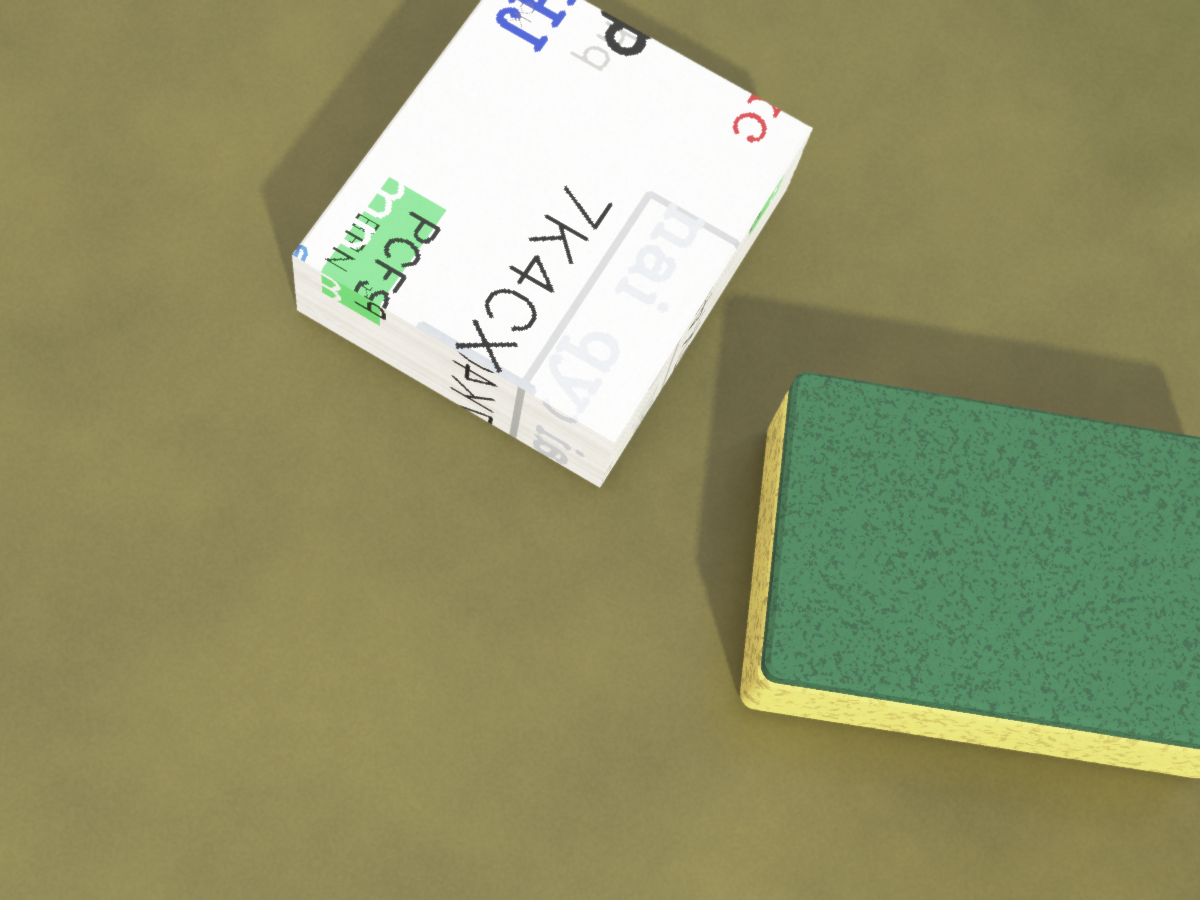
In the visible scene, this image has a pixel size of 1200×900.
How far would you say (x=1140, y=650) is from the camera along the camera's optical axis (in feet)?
1.164

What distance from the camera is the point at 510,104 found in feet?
1.258

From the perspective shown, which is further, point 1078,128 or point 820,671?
point 1078,128

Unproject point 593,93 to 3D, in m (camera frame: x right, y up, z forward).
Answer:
(-0.001, 0.074, 0.387)

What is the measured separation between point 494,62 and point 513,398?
0.073 m

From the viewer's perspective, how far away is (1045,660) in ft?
1.154

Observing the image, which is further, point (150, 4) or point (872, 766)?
point (150, 4)

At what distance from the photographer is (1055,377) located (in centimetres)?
40.6

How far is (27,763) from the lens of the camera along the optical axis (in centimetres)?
35.2

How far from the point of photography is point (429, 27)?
420mm

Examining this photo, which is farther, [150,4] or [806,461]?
[150,4]

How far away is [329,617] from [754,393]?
0.101 meters

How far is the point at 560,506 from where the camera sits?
38.2 cm

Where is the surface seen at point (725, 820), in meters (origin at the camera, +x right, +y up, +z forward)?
(0.024, -0.072, 0.363)

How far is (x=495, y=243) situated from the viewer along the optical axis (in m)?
0.372

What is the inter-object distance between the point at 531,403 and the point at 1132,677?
0.126 m

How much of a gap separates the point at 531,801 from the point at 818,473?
84mm
